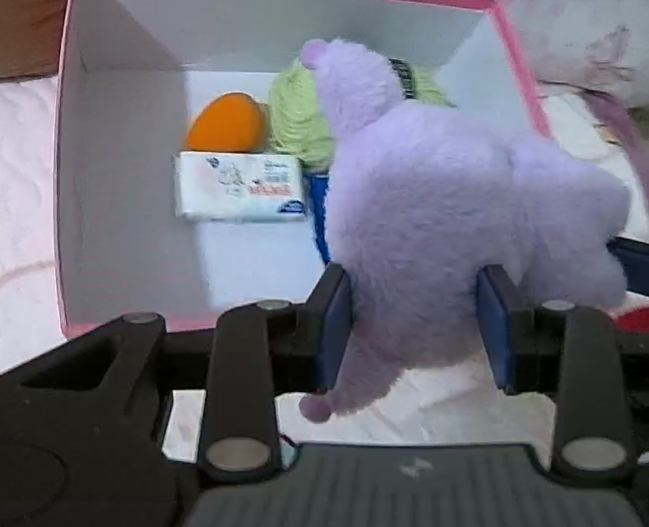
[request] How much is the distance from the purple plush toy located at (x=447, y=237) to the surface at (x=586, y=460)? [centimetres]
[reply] 8.6 centimeters
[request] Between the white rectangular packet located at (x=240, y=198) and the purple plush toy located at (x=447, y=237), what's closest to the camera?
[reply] the purple plush toy
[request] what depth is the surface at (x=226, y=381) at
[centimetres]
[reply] 8.4 centimeters
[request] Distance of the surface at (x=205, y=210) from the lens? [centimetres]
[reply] 36.9 centimeters
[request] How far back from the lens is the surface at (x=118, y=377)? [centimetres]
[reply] 8.2 centimeters
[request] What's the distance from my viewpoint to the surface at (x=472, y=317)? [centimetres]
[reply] 14.7 centimeters
